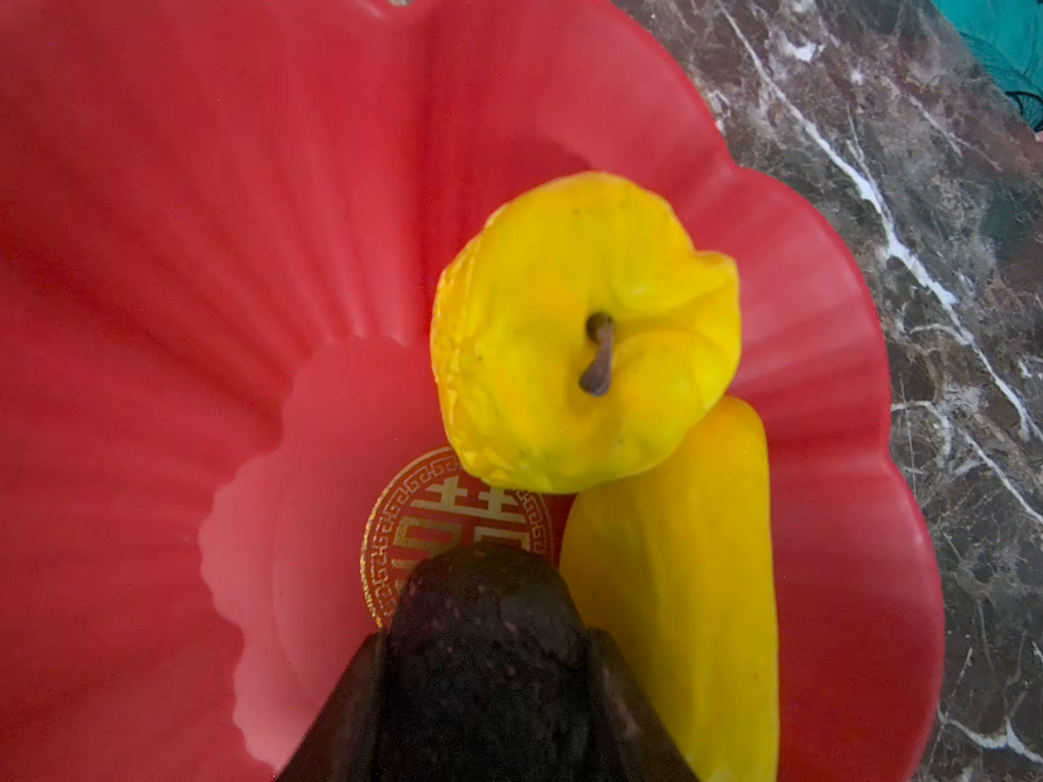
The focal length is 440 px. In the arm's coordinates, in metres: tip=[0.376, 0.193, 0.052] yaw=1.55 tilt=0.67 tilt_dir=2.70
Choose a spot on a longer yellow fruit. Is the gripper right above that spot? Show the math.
Longer yellow fruit: pixel (665, 560)
Where the gripper would land: (476, 653)
Offset right in the image ≈ 0.042 m
Offset up in the image ≈ 0.017 m
Image right, in the arm's axes = (cos(yaw), sin(yaw)) = (cos(1.55), sin(1.55)) = (0.021, 1.000)
Image up, in the arm's axes = (-sin(yaw), cos(yaw)) = (-1.000, 0.021)
Move = offset right × image right + offset up × image up = 0.042 × (0.021, 1.000) + 0.017 × (-1.000, 0.021) = (-0.016, 0.042) m
Goal = tip + move = (0.376, 0.193) + (-0.016, 0.042) = (0.360, 0.235) m
Length of the move = √((-0.016)² + 0.042²) = 0.045 m
Lined up (within 0.02 m)? 0.045 ≥ 0.02, so no
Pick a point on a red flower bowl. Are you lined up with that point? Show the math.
Red flower bowl: pixel (188, 191)
Where the gripper would land: (476, 653)
Offset right in the image ≈ -0.059 m
Offset up in the image ≈ 0.087 m
Image right, in the arm's axes = (cos(yaw), sin(yaw)) = (cos(1.55), sin(1.55)) = (0.021, 1.000)
Image up, in the arm's axes = (-sin(yaw), cos(yaw)) = (-1.000, 0.021)
Move = offset right × image right + offset up × image up = -0.059 × (0.021, 1.000) + 0.087 × (-1.000, 0.021) = (-0.088, -0.057) m
Goal = tip + move = (0.376, 0.193) + (-0.088, -0.057) = (0.288, 0.136) m
Length of the move = √((-0.088)² + (-0.057)²) = 0.105 m
Lined up (within 0.02 m)? 0.105 ≥ 0.02, so no
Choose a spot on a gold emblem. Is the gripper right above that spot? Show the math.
Gold emblem: pixel (435, 511)
Where the gripper would land: (476, 653)
Offset right in the image ≈ 0.000 m
Offset up in the image ≈ 0.024 m
Image right, in the arm's axes = (cos(yaw), sin(yaw)) = (cos(1.55), sin(1.55)) = (0.021, 1.000)
Image up, in the arm's axes = (-sin(yaw), cos(yaw)) = (-1.000, 0.021)
Move = offset right × image right + offset up × image up = 0.000 × (0.021, 1.000) + 0.024 × (-1.000, 0.021) = (-0.024, 0.001) m
Goal = tip + move = (0.376, 0.193) + (-0.024, 0.001) = (0.352, 0.194) m
Length of the move = √((-0.024)² + 0.001²) = 0.024 m
Lined up (within 0.02 m)? 0.024 ≥ 0.02, so no
